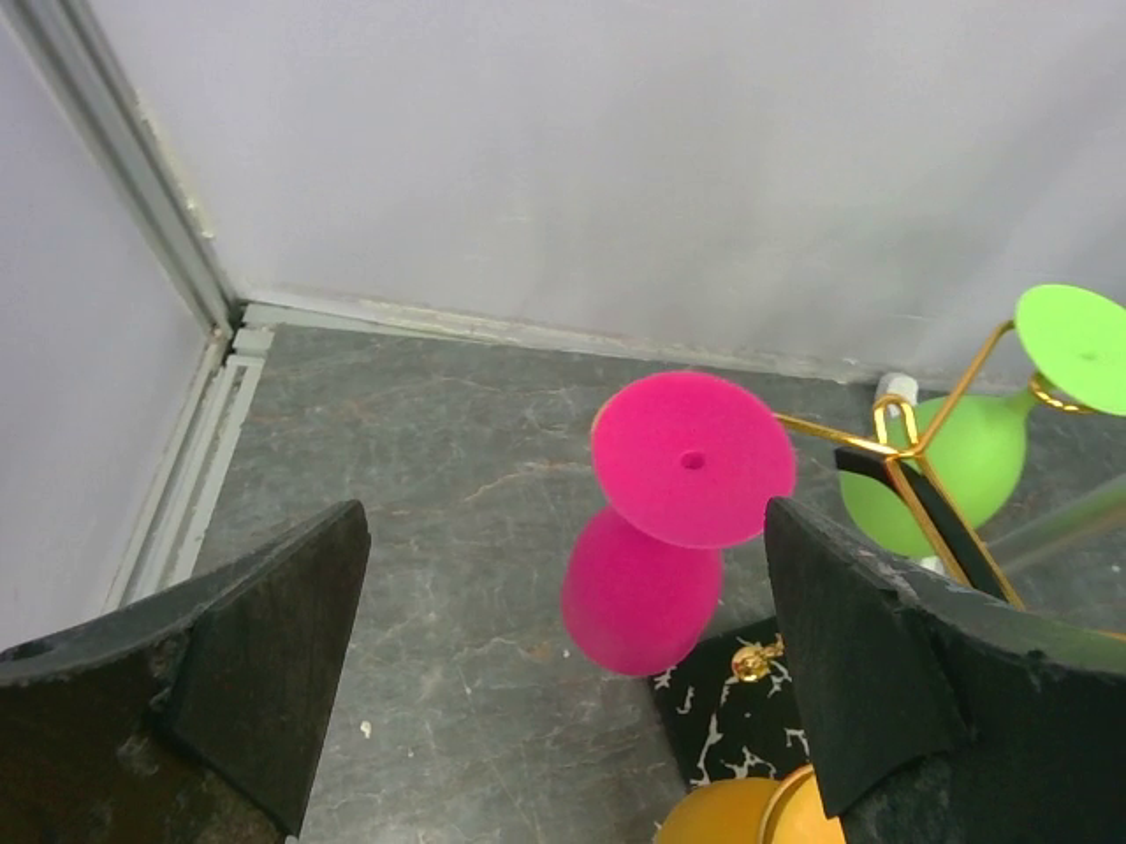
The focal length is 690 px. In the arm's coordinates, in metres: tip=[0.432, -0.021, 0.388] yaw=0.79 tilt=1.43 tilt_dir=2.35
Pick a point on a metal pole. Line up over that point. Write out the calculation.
Metal pole: at (1093, 514)
Spot straight below the gripper: (530, 736)
Gap right in the picture ≈ 0.314 m
Gap up in the picture ≈ 0.093 m
Picture right, in the arm's axes = (cos(yaw), sin(yaw)) = (cos(0.79), sin(0.79)) = (0.704, 0.710)
Picture up, in the arm's axes = (-sin(yaw), cos(yaw)) = (-0.710, 0.704)
Move = gap right * picture right + gap up * picture up = 0.314 * (0.704, 0.710) + 0.093 * (-0.710, 0.704) = (0.155, 0.288) m
Goal = tip + move = (0.432, -0.021) + (0.155, 0.288) = (0.587, 0.267) m
Distance to move = sqrt(0.155^2 + 0.288^2) = 0.327 m
Lined up already (within 0.02 m)? 0.327 >= 0.02, so no
